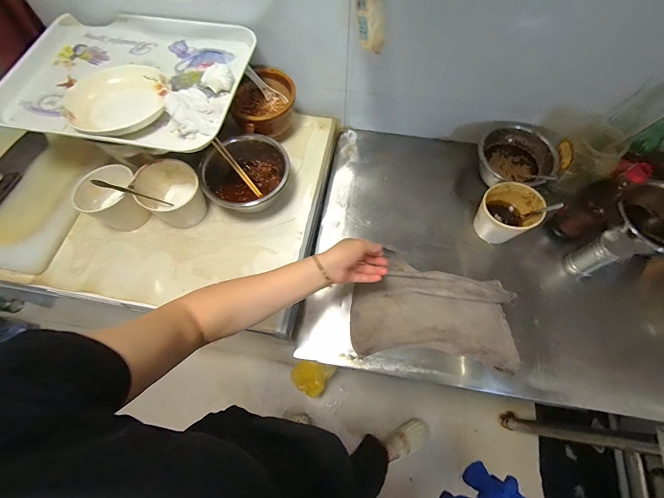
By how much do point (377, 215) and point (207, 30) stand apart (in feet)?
1.69

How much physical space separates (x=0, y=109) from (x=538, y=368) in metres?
1.07

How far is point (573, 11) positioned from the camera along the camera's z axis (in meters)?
0.55

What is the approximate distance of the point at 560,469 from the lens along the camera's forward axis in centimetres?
119.5

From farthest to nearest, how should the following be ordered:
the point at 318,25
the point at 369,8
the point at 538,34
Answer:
the point at 318,25
the point at 538,34
the point at 369,8

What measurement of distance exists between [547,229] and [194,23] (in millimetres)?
887

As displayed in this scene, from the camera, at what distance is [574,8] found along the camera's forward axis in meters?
0.55

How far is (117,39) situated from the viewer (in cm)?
69.1

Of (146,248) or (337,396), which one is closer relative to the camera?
(146,248)

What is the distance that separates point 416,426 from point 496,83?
110.5cm

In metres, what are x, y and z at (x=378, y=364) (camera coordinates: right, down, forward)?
(0.090, 0.222, 0.632)

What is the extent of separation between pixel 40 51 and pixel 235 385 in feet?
3.73

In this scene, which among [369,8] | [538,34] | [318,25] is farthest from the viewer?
[318,25]

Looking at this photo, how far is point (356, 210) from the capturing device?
0.77m

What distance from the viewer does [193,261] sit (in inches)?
25.55

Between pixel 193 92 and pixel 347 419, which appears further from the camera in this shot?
pixel 347 419

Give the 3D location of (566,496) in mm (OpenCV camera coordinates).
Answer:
(828, 873, 1157)

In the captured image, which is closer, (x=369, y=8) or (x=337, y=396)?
(x=369, y=8)

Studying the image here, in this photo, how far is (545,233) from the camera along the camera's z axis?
0.79 metres

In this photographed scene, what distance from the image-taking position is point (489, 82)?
0.68 metres

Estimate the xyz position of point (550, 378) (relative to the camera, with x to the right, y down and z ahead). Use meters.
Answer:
(0.412, 0.245, 0.620)

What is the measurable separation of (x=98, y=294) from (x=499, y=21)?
89.5 cm

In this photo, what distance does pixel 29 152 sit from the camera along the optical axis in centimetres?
69.6
